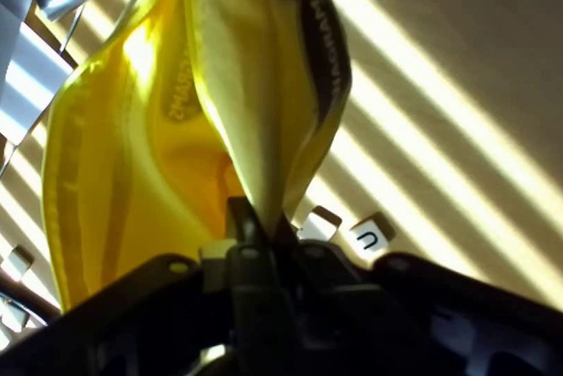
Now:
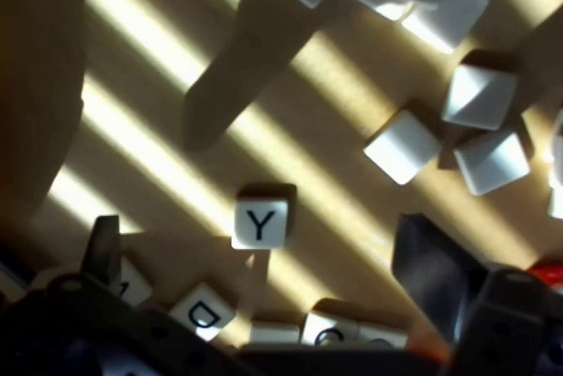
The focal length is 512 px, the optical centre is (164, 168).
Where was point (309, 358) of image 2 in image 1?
on the gripper
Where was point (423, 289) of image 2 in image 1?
on the gripper
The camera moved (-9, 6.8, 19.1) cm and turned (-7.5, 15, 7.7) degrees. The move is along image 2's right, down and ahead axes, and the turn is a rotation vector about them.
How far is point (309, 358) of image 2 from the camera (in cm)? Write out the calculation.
Match in image 1: it moves with the camera, so can't triangulate
Estimated depth ≈ 9.3 cm
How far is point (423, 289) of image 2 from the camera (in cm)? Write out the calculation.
Match in image 1: it moves with the camera, so can't triangulate
Estimated depth ≈ 14.2 cm
